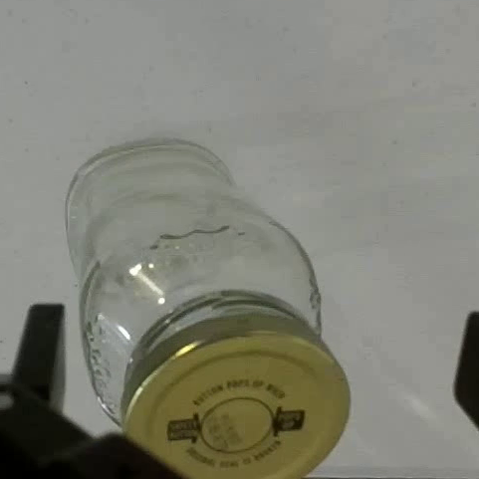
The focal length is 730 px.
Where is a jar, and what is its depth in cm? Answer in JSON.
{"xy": [215, 370], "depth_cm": 19.8}
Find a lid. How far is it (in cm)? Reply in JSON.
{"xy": [237, 405], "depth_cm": 20.4}
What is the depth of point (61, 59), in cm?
33.4
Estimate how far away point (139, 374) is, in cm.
20.2
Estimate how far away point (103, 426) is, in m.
0.412
